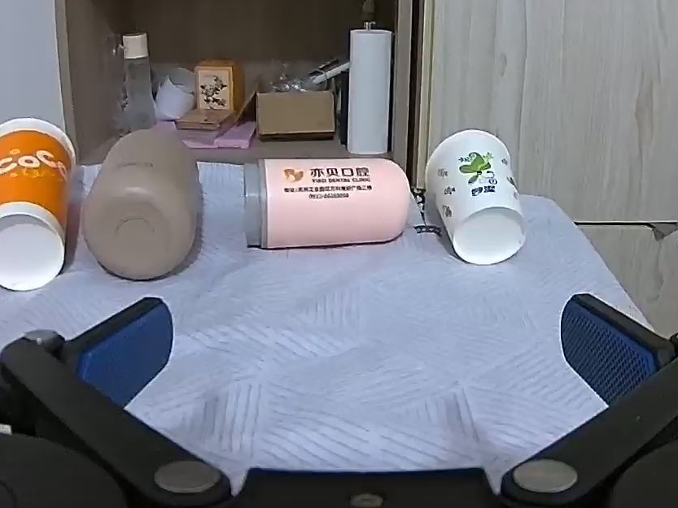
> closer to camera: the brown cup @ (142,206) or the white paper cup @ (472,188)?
the brown cup
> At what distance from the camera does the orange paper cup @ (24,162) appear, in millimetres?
379 mm
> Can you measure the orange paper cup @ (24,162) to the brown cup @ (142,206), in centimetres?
11.1 cm
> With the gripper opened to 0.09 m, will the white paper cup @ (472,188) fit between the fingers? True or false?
true
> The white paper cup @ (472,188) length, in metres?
0.099 m
